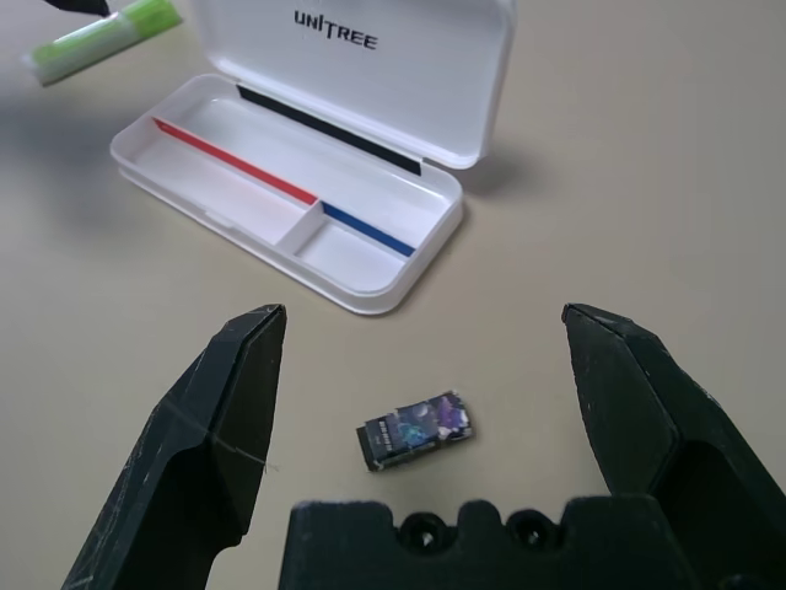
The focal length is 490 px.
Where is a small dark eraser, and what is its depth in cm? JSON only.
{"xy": [397, 436], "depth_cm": 18.3}
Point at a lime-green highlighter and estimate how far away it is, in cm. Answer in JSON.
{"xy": [143, 19], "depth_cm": 36.0}
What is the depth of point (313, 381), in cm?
20.7
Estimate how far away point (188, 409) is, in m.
0.081
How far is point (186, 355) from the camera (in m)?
0.214
